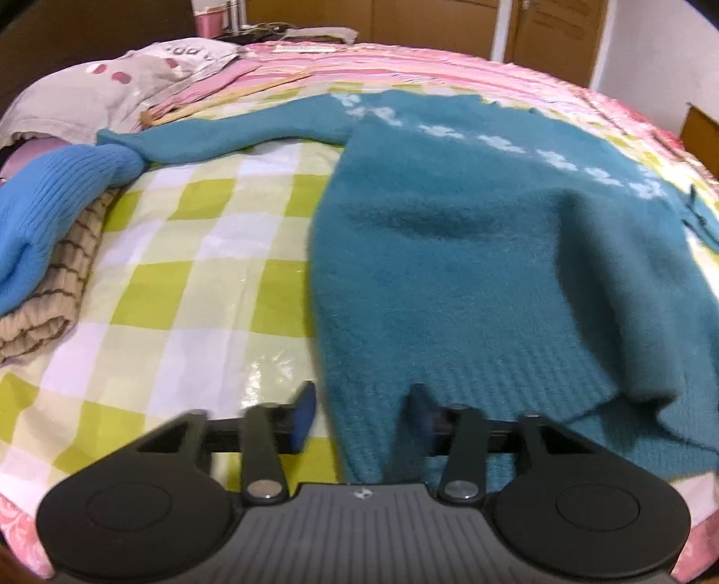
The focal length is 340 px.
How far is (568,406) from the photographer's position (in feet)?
0.503

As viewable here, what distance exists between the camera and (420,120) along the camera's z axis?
35.6cm

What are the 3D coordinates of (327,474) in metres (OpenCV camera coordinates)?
(-0.016, 0.076, 0.143)

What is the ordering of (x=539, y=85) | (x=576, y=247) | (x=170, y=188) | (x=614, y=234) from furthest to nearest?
(x=539, y=85), (x=170, y=188), (x=576, y=247), (x=614, y=234)

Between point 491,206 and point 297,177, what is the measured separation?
170mm

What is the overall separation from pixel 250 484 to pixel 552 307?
7.81 inches

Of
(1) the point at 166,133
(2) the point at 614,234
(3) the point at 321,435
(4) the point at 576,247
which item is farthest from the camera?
(1) the point at 166,133

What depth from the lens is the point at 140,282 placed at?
208 mm

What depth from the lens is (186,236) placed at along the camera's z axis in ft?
0.782

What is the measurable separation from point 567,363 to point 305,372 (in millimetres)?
150

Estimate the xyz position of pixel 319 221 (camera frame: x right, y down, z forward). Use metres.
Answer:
(-0.030, -0.063, 0.226)

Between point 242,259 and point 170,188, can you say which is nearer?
point 242,259

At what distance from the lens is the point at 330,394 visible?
161mm

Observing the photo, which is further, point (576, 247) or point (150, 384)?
point (576, 247)

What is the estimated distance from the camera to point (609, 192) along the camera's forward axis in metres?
0.297

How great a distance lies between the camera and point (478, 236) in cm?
22.7

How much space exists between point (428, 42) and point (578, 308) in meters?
2.384

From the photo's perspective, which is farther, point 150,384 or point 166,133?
point 166,133

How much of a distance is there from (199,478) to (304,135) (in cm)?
34.3

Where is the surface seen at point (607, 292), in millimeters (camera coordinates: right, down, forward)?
(153, -12, 167)

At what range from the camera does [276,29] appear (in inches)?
45.61

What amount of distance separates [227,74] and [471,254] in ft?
2.548

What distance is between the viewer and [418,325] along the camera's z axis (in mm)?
183
